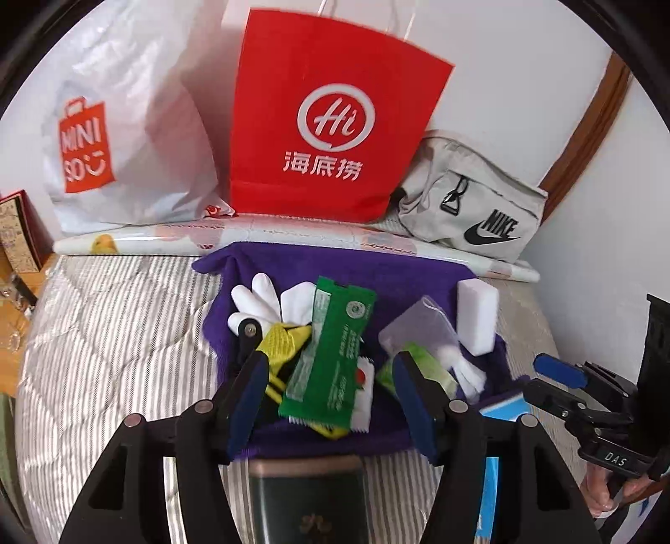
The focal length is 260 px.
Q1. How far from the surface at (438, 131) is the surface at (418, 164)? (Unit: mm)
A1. about 65 millimetres

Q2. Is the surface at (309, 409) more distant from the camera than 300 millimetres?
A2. nope

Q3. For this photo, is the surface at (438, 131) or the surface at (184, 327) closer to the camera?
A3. the surface at (184, 327)

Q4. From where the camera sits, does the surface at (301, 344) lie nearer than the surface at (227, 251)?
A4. yep

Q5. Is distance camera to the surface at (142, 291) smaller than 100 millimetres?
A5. nope

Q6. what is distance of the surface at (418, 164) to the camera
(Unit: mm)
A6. about 346 millimetres

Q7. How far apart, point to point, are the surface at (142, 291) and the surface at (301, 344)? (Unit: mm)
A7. about 196 millimetres

